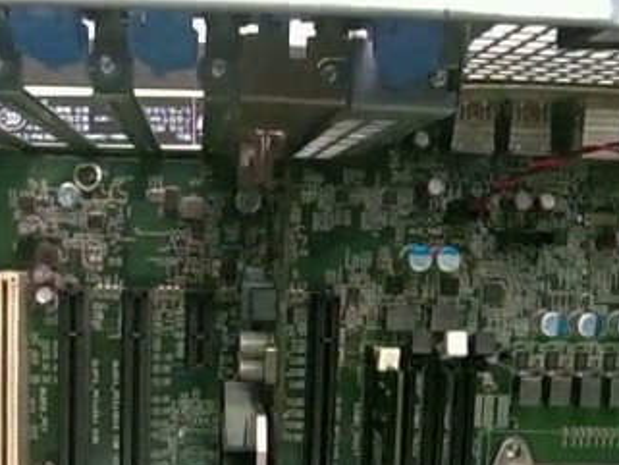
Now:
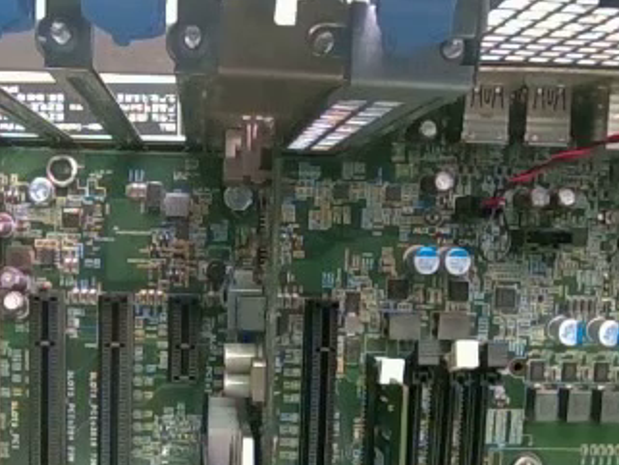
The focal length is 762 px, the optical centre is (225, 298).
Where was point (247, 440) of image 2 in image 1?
[261, 418]
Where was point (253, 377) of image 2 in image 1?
[266, 361]
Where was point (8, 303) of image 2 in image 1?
[39, 298]
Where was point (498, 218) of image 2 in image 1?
[486, 220]
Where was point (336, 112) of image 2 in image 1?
[339, 128]
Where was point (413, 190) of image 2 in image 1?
[408, 194]
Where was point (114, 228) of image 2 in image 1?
[135, 229]
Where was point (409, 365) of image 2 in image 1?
[404, 354]
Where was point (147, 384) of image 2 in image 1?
[165, 372]
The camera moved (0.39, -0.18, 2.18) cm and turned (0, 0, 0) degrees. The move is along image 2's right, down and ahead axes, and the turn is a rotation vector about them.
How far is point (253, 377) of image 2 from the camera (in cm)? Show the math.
In image 1: (266, 361)
Lens distortion: small
With the camera's turn undone = (266, 361) rotated by (0, 0, 0) degrees = (266, 361)
Parallax in y = 361 - 377 = -16 px
Pixels from centre = 361 - 298 = 63 px
Depth = (focal length * move down - pixels from centre * move ahead) / parallax = (762 * (-0.18) - 63 * 2.18) / (-16) = (-137.16 - 137.34) / (-16) = -274.5 / (-16) = 17.2 cm
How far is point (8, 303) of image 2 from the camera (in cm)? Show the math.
In image 1: (39, 298)
Lens distortion: small
With the camera's turn undone = (39, 298) rotated by (0, 0, 0) degrees = (39, 298)
Parallax in x = 39 - 8 = 31 px
Pixels from centre = 39 - 225 = -186 px
Depth = (focal length * move right - pixels from centre * move ahead) / parallax = (762 * 0.39 - (-186) * 2.18) / 31 = (297.18 - (-405.48)) / 31 = 702.66 / 31 = 22.7 cm
